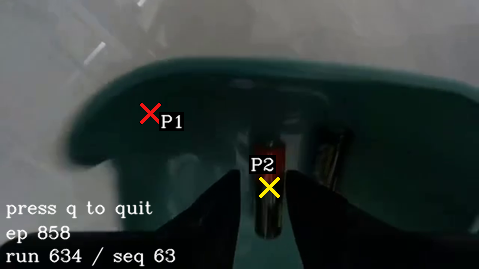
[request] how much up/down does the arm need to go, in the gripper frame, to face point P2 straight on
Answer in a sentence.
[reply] Aligning the fingers with point P2, as seen in the wrist camera, takes a vertical move of 0.6 cm down.
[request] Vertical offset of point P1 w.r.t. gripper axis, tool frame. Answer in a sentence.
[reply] In the gripper's frame, point P1's up/down displacement from the approach line is 2.7 cm up.
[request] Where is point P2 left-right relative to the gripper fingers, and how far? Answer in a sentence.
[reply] The lateral offset of point P2 from the gripper fingertips is 0.2 cm to the right.
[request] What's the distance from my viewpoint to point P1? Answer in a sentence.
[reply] The depth at point P1 is 10.8 cm.
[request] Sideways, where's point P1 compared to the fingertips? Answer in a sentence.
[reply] The side offset from the fingertips to point P1 works out to 5.1 cm to the left.
